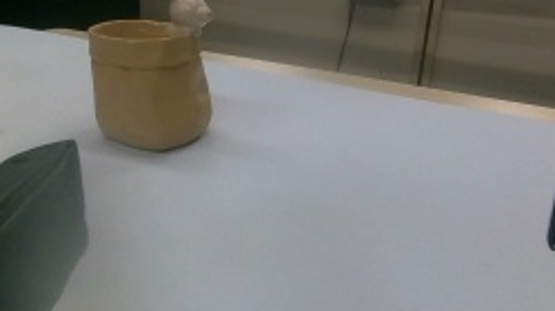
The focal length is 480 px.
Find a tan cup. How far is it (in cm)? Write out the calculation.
Position in the image: (149, 81)
Opposite edges: (92, 68), (203, 68)
Apparent span = 203 - 92 = 111 px
Real span ≈ 7.5 cm
Distance = focal length · real span / apparent span = 480 · 7.5 / 111 = 32.4 cm
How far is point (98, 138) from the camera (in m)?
0.351
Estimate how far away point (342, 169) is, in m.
0.317
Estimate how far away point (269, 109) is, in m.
0.408
